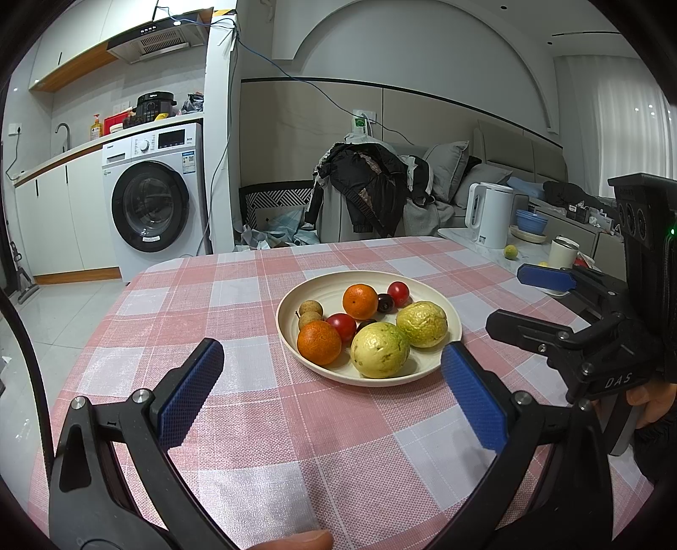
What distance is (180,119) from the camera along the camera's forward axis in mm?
1014

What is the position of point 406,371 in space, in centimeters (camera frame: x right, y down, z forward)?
(6.9, 9.9, 21.9)

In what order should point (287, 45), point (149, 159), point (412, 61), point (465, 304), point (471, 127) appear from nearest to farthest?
point (465, 304) → point (149, 159) → point (287, 45) → point (412, 61) → point (471, 127)

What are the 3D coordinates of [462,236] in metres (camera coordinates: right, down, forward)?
(0.510, -0.113, 0.930)

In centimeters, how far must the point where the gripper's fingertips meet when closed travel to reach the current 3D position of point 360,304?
15.5

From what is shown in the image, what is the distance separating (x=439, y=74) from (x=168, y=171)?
2.263 metres

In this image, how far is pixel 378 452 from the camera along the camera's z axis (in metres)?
0.150

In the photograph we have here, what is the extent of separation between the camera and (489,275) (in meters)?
0.416

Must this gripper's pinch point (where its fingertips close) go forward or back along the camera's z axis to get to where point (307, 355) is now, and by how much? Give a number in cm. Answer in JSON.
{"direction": "forward", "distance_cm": 8.4}

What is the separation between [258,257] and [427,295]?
0.314 meters

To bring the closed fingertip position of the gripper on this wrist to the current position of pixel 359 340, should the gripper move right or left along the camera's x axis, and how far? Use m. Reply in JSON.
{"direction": "right", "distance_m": 0.023}

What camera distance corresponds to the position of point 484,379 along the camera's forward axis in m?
0.069

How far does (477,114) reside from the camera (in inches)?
74.81

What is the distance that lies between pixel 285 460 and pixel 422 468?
0.319 feet

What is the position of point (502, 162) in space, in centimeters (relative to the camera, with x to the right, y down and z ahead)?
(165.7, -99.5, 199.0)

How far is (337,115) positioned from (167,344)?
188.9 centimetres

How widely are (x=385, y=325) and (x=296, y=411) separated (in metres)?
0.104

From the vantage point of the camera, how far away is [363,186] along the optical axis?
1.067 metres

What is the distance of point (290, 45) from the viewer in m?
1.360

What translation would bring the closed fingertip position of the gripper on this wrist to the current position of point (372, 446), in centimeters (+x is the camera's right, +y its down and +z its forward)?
(3.0, 9.9, 2.5)

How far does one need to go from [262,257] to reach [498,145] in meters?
2.548

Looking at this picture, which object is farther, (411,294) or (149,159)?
(149,159)

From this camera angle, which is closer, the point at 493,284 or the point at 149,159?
the point at 493,284

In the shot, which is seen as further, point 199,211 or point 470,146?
point 470,146

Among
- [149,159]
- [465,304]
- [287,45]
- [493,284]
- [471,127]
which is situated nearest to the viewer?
[465,304]

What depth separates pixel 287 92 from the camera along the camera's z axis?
155.0cm

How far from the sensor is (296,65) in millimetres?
1492
